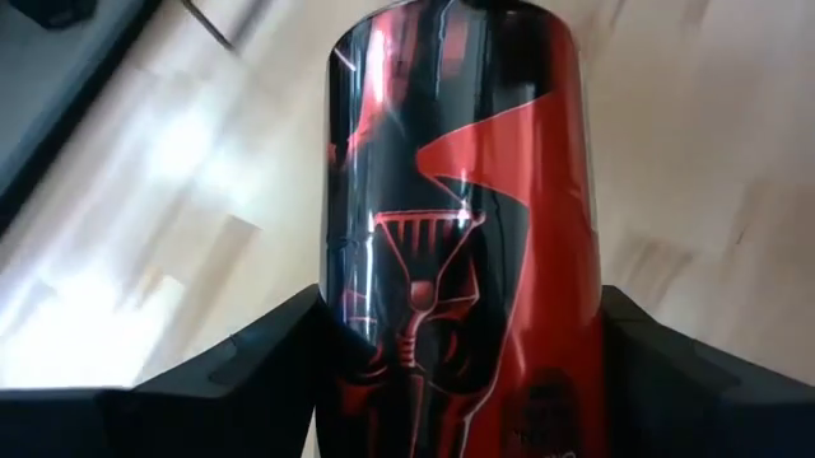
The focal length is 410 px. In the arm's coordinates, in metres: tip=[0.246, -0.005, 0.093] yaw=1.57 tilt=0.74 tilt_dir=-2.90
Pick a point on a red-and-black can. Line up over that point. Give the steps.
Red-and-black can: pixel (459, 167)
Spot straight below the gripper: (449, 304)
Error right in the image ≈ 0.008 m
Error up in the image ≈ 0.016 m
Image right, in the arm's axes = (cos(yaw), sin(yaw)) = (cos(1.57), sin(1.57)) = (0.001, 1.000)
Image up, in the arm's axes = (-sin(yaw), cos(yaw)) = (-1.000, 0.001)
Move = error right · image right + error up · image up = 0.008 · (0.001, 1.000) + 0.016 · (-1.000, 0.001) = (-0.016, 0.008) m
New position = tip + move = (0.246, -0.005) + (-0.016, 0.008) = (0.230, 0.003) m
Distance to move = √((-0.016)² + 0.008²) = 0.018 m
Lined up to begin with (within 0.02 m)? 0.018 < 0.02, so yes
